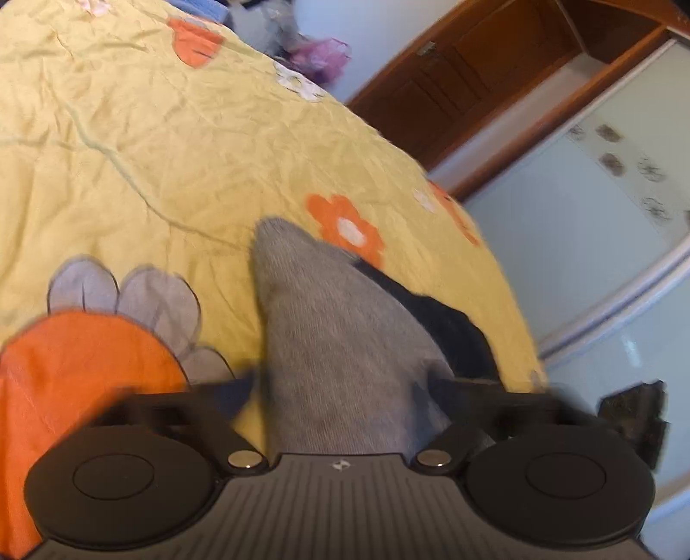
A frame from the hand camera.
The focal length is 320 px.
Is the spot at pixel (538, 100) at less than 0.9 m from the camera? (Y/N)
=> N
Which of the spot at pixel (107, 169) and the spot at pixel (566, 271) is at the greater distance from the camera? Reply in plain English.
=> The more distant is the spot at pixel (566, 271).
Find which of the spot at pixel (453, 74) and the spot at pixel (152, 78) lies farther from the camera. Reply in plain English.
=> Farther: the spot at pixel (453, 74)
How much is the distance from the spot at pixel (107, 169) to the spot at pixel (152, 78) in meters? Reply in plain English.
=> Close to 0.140 m.
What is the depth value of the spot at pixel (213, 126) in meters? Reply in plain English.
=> About 0.237 m from the camera.
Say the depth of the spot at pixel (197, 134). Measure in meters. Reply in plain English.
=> 0.216 m.
